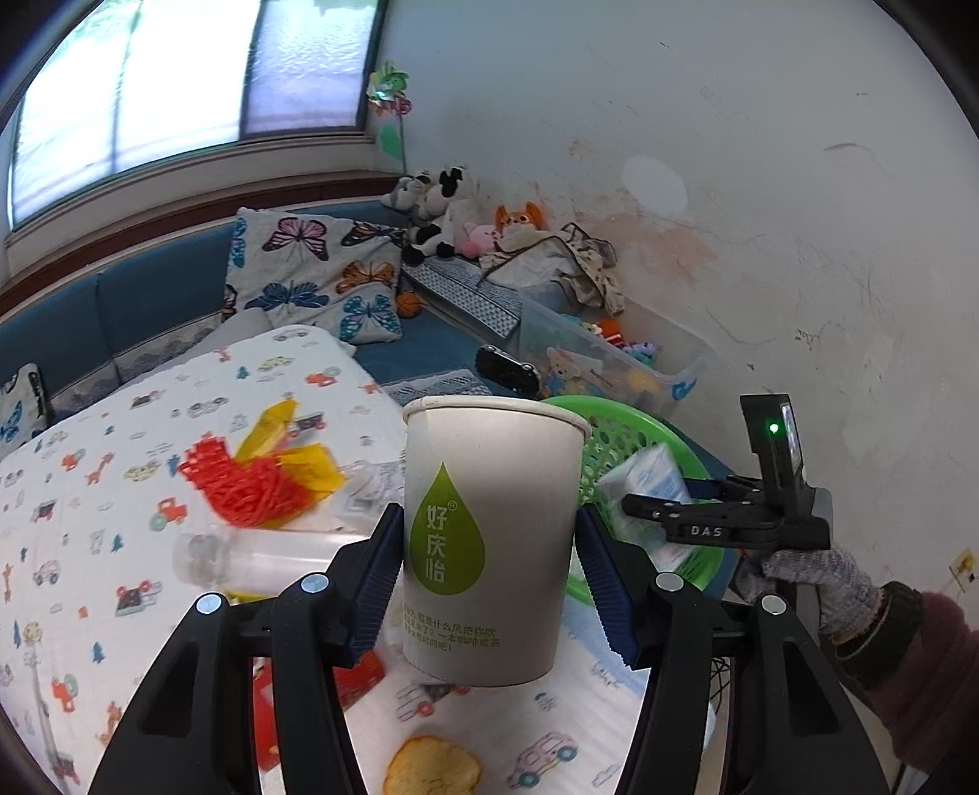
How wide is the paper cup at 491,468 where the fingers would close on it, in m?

0.048m

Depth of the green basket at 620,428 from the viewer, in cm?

46.7cm

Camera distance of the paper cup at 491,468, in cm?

9.5cm

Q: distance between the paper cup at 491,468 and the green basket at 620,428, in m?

0.408m

